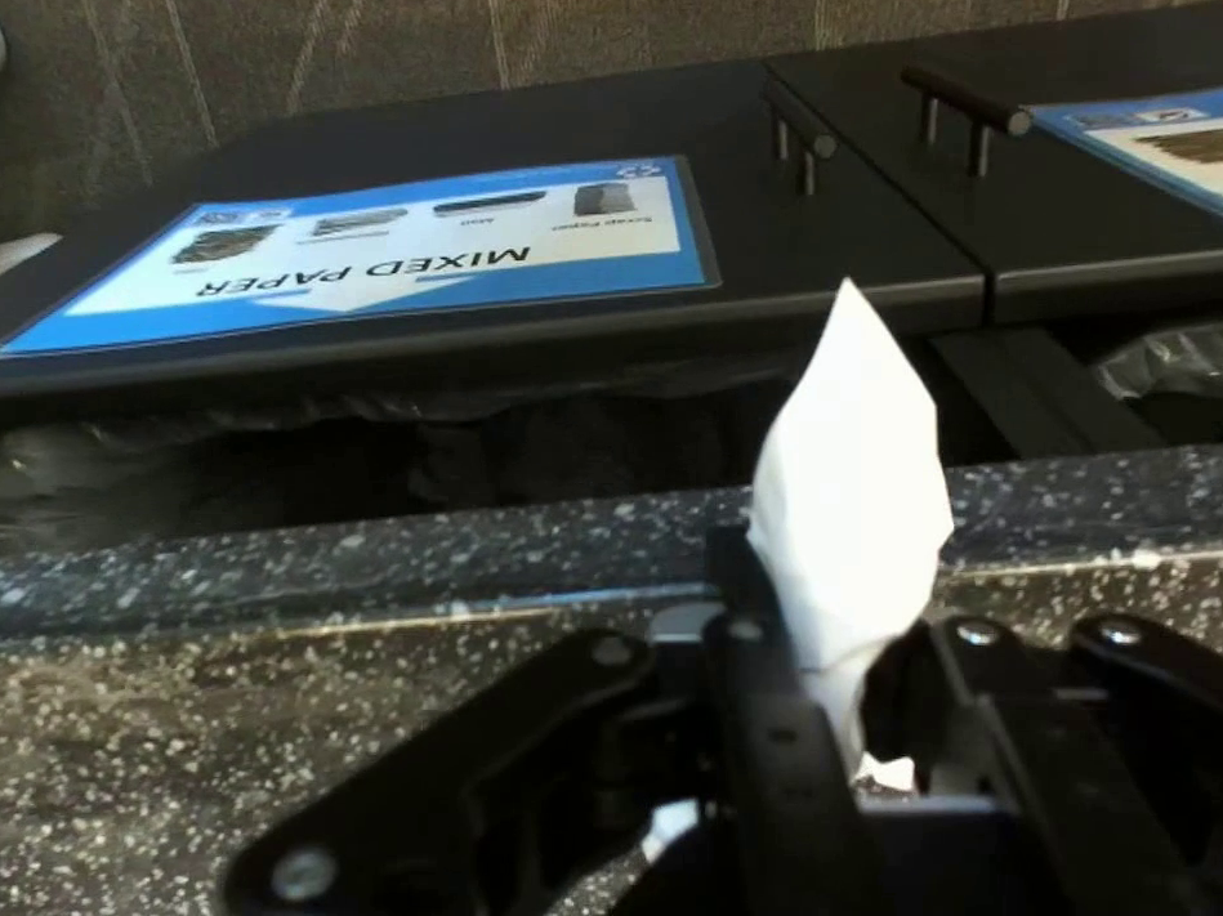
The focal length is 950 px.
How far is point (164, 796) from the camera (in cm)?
20.3
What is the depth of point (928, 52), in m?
0.77
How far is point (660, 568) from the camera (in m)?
0.18
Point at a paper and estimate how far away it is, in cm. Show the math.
Pixel: (853, 518)
Endpoints: (753, 493), (938, 556)
Span in the image = sqrt((938 - 753)^2 + (556 - 493)^2) = 195 px
Physical span: about 2.6 cm
Distance from the camera = focal length * physical span / span in the image = 950 * 2.6 / 195 = 12.7 cm
